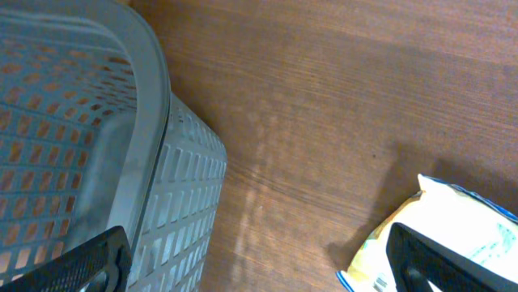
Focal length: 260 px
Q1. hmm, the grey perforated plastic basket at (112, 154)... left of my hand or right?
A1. Left

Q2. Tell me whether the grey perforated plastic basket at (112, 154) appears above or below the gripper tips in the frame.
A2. Above

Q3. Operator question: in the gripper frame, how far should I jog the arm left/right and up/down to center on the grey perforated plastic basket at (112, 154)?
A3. Left by 0.248 m / down by 0.132 m

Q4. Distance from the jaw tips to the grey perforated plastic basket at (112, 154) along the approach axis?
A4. 0.315 m

